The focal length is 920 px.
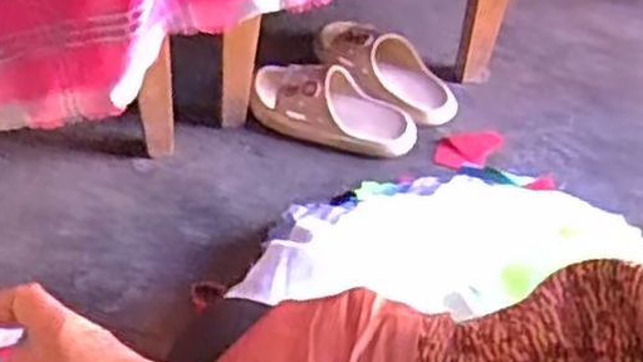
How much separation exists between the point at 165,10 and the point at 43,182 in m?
0.319

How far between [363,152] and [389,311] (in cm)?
76.0

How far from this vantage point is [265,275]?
0.904m

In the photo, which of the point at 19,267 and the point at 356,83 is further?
the point at 356,83

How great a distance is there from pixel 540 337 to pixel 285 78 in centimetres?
83.5

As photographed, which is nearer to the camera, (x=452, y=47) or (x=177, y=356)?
(x=177, y=356)

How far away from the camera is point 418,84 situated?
1221 mm

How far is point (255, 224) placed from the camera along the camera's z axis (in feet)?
3.586

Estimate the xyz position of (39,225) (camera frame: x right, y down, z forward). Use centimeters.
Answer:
(-32.7, 5.2, 106.1)

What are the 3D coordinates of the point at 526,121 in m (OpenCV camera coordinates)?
(0.273, -0.080, 1.228)

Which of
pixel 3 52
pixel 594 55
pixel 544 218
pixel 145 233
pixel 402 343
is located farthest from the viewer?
pixel 594 55

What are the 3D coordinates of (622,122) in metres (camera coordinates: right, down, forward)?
(0.402, -0.078, 1.236)

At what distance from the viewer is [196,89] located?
119.9cm

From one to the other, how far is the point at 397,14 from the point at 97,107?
0.557m

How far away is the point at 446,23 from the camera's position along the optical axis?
1.350m

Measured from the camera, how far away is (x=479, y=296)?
2.964 feet

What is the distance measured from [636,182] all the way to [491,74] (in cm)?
24.0

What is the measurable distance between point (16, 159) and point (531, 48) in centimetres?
70.9

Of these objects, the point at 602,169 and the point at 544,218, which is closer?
the point at 544,218

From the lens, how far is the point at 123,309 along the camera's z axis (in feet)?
3.286

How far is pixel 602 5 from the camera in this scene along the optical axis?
1406 mm

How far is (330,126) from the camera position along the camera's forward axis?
1164 millimetres

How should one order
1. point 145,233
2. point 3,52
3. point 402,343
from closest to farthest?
point 402,343, point 3,52, point 145,233
